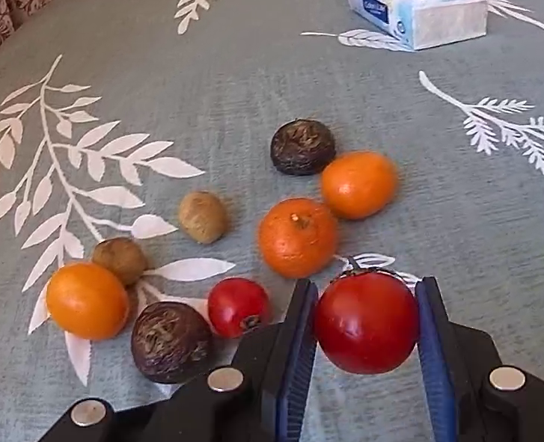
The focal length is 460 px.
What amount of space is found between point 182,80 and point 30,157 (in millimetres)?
143

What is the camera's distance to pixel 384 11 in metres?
0.391

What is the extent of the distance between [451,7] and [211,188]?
26.9cm

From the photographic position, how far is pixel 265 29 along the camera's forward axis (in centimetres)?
42.7

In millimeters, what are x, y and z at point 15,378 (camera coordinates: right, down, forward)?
(-134, 81, 199)

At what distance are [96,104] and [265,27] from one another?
18.4cm

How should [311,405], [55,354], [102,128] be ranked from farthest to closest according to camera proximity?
[102,128] → [55,354] → [311,405]

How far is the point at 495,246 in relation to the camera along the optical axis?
8.90 inches

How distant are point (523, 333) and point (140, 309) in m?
0.186

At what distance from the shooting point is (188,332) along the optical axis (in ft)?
0.635

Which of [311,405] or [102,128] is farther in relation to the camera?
[102,128]

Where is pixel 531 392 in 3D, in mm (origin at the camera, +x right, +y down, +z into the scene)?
(43, 31, 66)

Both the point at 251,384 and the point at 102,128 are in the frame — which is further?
the point at 102,128

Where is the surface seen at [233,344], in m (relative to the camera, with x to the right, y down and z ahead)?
(-0.019, 0.057, 0.208)

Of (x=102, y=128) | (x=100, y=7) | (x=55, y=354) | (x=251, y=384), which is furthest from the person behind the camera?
(x=100, y=7)

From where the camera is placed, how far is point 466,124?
298mm

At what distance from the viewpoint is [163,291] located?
9.19 inches

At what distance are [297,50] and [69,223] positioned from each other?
244 mm

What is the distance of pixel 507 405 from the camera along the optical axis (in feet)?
0.214

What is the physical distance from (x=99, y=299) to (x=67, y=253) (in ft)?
0.235

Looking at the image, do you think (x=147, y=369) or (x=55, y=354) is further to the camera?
(x=55, y=354)

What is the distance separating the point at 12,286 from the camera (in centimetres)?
24.2

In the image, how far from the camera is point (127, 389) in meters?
0.195
